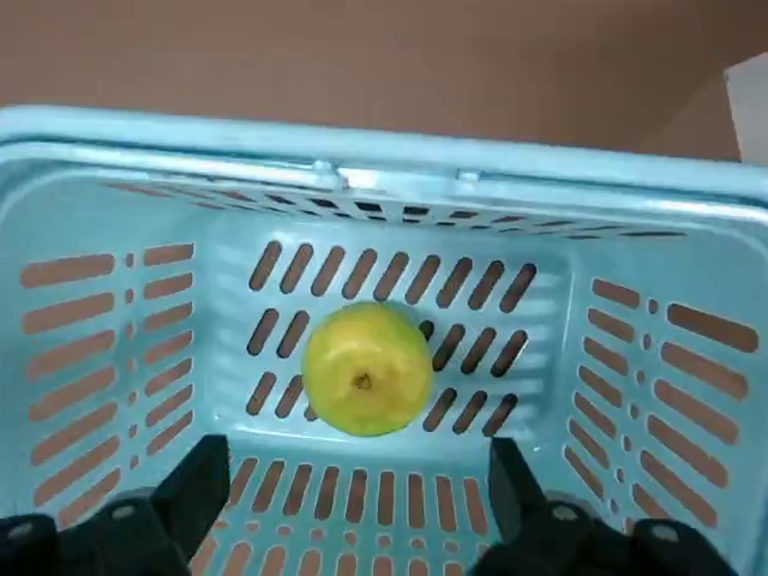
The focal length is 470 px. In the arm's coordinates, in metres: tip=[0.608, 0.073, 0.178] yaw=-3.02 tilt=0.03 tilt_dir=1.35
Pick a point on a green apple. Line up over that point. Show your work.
Green apple: at (365, 367)
Where the gripper would land: (376, 353)
Error right in the image ≈ -0.006 m
Error up in the image ≈ -0.008 m
Image right, in the arm's axes = (cos(yaw), sin(yaw)) = (cos(-3.02), sin(-3.02)) = (-0.993, -0.121)
Image up, in the arm's axes = (-sin(yaw), cos(yaw)) = (0.121, -0.993)
Move = error right * image right + error up * image up = -0.006 * (-0.993, -0.121) + (-0.008) * (0.121, -0.993) = (0.005, 0.009) m
Goal = tip + move = (0.608, 0.073) + (0.005, 0.009) = (0.613, 0.082) m
Distance to move = sqrt(0.005^2 + 0.009^2) = 0.010 m
Already lined up (within 0.02 m)? 0.010 < 0.02, so yes
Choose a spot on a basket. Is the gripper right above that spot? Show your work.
Basket: at (672, 385)
Where the gripper would land: (376, 353)
Error right in the image ≈ 0.144 m
Error up in the image ≈ -0.003 m
Image right, in the arm's axes = (cos(yaw), sin(yaw)) = (cos(-3.02), sin(-3.02)) = (-0.993, -0.121)
Image up, in the arm's axes = (-sin(yaw), cos(yaw)) = (0.121, -0.993)
Move = error right * image right + error up * image up = 0.144 * (-0.993, -0.121) + (-0.003) * (0.121, -0.993) = (-0.143, -0.014) m
Goal = tip + move = (0.608, 0.073) + (-0.143, -0.014) = (0.465, 0.059) m
Distance to move = sqrt((-0.143)^2 + (-0.014)^2) = 0.144 m
Lined up (within 0.02 m)? 0.144 >= 0.02, so no
